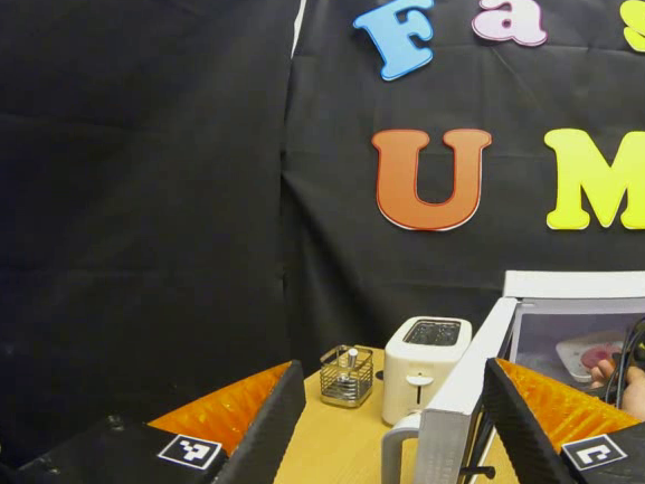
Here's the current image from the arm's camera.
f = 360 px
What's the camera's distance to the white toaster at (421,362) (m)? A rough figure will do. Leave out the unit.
0.45
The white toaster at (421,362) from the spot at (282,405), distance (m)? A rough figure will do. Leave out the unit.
0.38
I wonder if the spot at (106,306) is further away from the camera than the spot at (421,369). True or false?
True.
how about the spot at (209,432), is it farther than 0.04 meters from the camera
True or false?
True.
